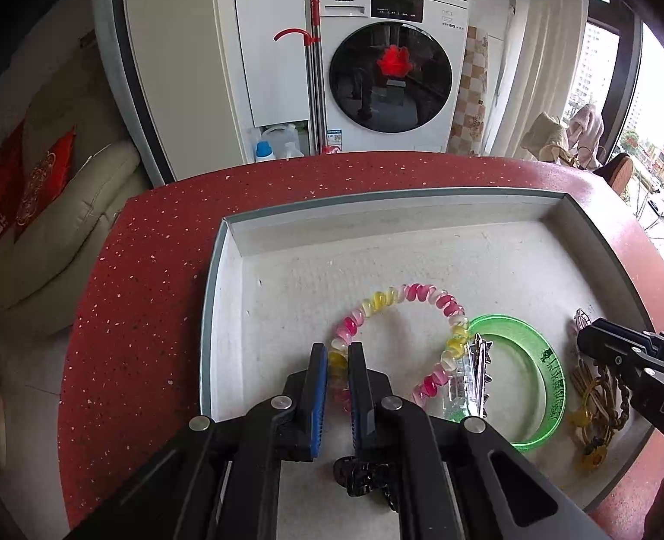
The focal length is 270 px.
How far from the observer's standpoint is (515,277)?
0.155m

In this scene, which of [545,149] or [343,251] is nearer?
[343,251]

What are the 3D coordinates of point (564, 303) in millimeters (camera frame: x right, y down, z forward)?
(170, 22, 139)

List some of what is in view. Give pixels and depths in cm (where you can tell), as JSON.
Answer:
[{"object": "silver star barrette", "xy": [480, 372], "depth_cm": 10.9}, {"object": "shallow white tray", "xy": [232, 316], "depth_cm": 14.0}, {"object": "washing machine", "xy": [392, 69], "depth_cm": 79.1}, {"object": "green bangle", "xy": [547, 376]}]

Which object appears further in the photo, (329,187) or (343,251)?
(329,187)

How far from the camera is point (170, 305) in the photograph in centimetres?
15.9

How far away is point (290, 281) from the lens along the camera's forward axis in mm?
162

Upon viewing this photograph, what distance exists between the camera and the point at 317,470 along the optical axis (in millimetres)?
96

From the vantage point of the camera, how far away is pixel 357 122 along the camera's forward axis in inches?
38.36

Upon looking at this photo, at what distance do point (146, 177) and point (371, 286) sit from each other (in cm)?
100.5

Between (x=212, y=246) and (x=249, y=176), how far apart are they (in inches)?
3.66

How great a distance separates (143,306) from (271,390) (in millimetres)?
119

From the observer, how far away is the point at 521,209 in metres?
0.182

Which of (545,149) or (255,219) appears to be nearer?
(255,219)

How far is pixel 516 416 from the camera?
100mm

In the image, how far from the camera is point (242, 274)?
16.6 cm

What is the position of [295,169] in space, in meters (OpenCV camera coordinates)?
(-0.036, -0.098, 0.248)

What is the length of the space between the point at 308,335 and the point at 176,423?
0.094 metres
